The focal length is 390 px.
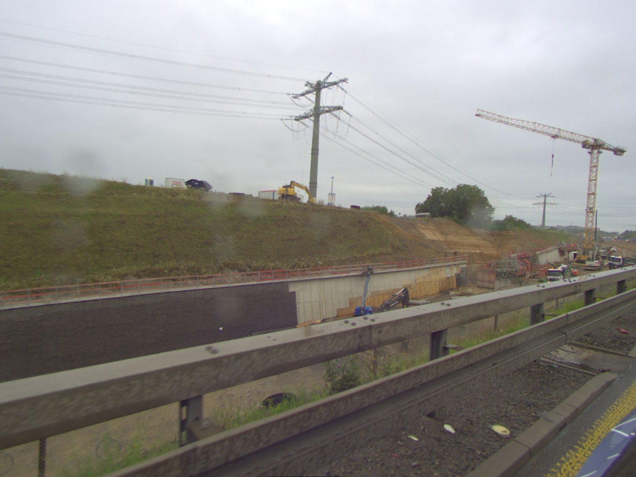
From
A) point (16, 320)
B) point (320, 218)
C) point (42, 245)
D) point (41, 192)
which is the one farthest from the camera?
point (320, 218)

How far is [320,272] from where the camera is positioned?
179 feet

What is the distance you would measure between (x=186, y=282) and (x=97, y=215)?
1333cm

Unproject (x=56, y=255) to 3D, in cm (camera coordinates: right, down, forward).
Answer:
(-2542, 161, 3774)

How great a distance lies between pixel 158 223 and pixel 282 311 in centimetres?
1847

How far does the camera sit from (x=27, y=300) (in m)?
30.9

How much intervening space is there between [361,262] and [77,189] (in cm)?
4054

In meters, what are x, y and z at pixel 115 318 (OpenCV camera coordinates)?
(-18.17, 6.88, 34.99)

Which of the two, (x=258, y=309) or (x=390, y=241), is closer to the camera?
(x=258, y=309)

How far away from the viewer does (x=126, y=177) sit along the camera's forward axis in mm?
56552

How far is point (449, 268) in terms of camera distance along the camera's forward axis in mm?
73446

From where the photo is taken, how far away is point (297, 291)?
48811 millimetres

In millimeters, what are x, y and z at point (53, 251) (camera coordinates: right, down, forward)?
(-26011, 1235, 38093)

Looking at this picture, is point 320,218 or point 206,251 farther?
point 320,218

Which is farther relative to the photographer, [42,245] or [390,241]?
[390,241]

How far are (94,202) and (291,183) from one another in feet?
122

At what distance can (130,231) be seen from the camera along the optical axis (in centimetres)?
4477

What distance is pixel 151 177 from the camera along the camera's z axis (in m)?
68.8

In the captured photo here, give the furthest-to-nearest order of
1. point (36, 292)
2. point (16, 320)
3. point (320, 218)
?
point (320, 218) > point (36, 292) > point (16, 320)

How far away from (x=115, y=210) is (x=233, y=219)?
15.2m

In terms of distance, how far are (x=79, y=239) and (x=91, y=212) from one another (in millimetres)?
4961

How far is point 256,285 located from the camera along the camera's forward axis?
4473 cm

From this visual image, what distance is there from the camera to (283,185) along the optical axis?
246ft
